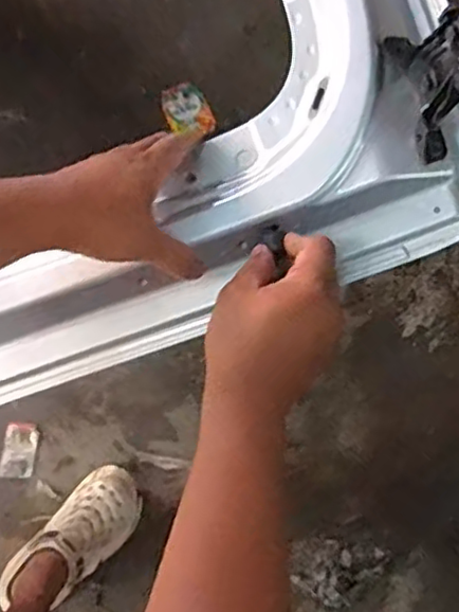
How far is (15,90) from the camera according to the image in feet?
4.896

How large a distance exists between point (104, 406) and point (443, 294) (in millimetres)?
715

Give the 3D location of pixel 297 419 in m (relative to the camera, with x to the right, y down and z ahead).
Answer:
(0.137, 0.222, 1.384)

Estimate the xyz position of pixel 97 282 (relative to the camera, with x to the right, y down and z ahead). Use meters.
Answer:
(-0.108, -0.021, 0.569)

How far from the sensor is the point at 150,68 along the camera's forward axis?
4.892 ft

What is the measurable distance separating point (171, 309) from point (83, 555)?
819mm

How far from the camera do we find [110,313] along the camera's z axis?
591 millimetres

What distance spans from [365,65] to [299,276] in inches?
7.67

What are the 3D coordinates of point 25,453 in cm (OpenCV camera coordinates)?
(-38.3, 27.3, 133.9)

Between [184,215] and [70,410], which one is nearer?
[184,215]

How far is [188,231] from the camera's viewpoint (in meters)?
0.552

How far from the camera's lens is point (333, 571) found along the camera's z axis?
133.0 cm

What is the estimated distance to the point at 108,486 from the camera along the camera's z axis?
127.9 centimetres

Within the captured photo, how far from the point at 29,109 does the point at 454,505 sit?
1209mm

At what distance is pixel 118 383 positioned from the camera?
4.374 ft

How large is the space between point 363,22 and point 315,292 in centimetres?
24.0

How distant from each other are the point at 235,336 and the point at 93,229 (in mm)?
121

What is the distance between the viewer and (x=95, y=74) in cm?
149.1

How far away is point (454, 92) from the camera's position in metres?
0.488

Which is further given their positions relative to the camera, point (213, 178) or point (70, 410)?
point (70, 410)
